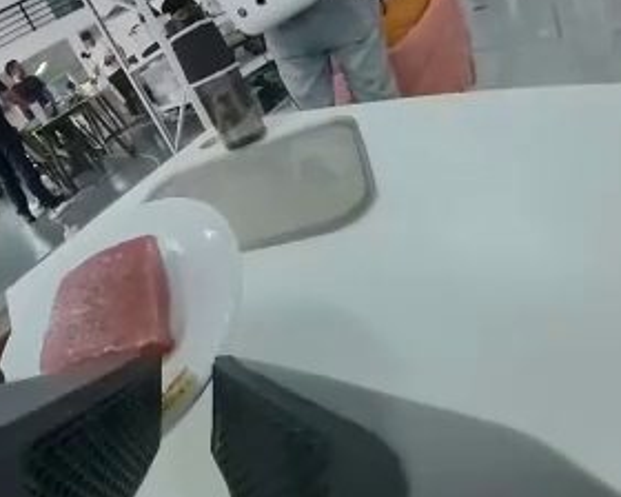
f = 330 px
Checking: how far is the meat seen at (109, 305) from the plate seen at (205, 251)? 1.9 inches.
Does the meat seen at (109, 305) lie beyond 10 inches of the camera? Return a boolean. False
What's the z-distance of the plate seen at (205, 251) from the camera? 5.5 inches.
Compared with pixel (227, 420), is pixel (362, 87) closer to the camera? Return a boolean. False
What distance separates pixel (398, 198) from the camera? 13.1 inches.
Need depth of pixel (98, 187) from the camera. 100.0 inches.
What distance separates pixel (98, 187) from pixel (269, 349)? 117.7 inches.
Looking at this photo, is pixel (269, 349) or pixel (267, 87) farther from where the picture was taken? Pixel (267, 87).
